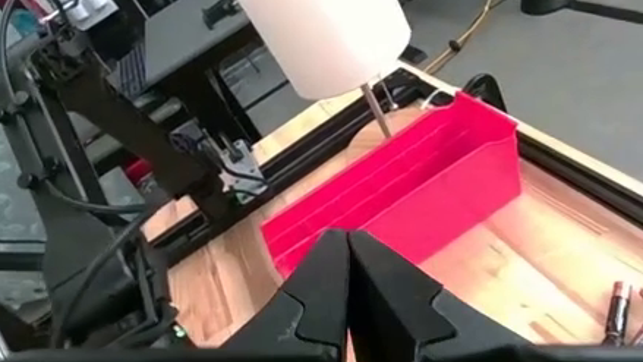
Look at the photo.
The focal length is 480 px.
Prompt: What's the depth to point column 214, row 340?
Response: 59.6cm.

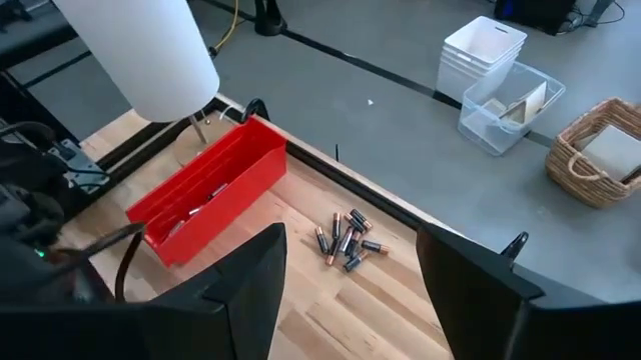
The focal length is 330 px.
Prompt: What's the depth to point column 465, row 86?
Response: 190.9cm.

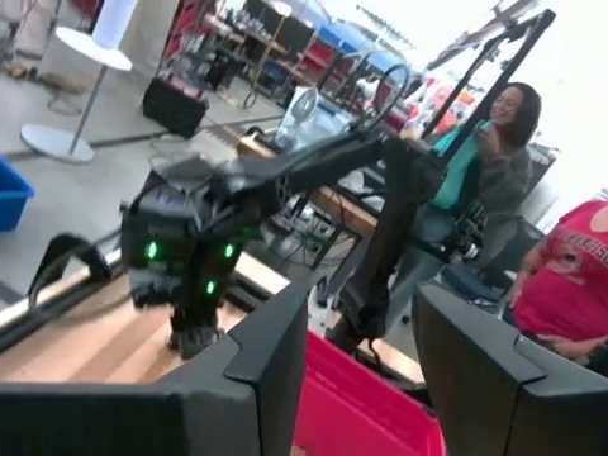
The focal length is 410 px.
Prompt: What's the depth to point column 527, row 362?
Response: 6.2cm.

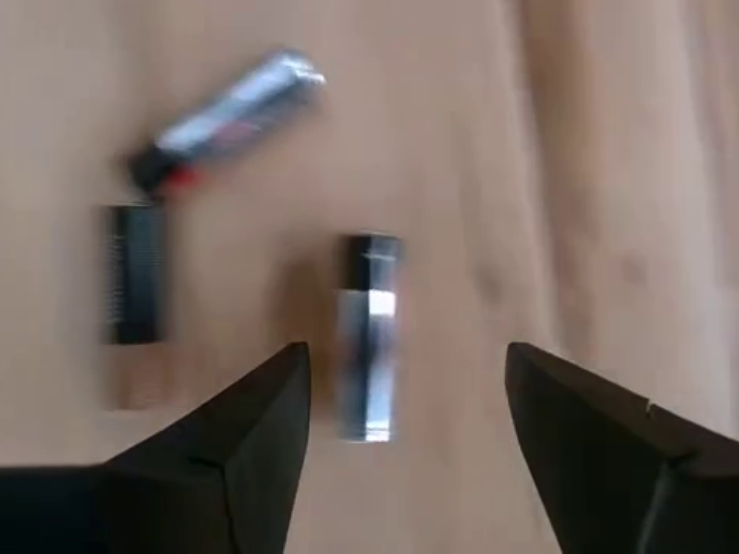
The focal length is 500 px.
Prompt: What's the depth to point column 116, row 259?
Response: 11.8cm.

